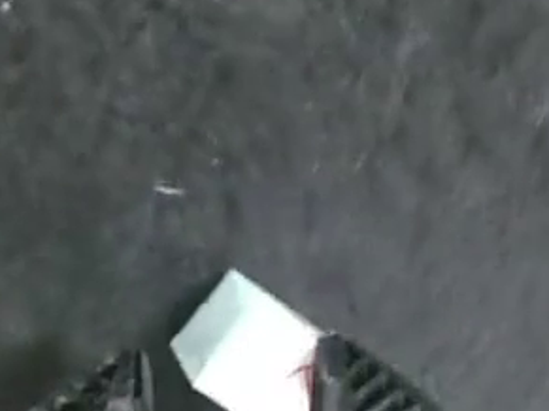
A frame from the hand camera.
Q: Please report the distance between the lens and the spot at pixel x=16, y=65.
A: 12.0 centimetres
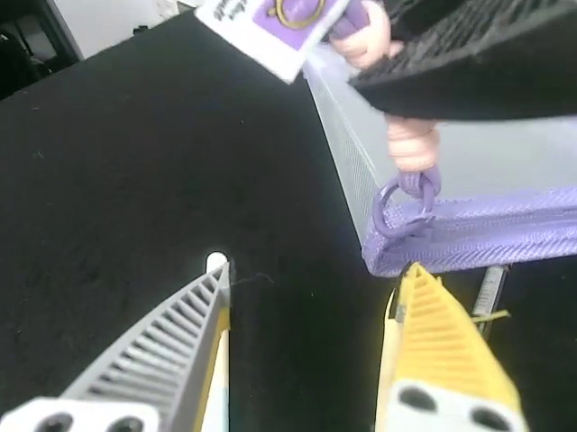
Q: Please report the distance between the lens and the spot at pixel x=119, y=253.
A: 26.8 centimetres
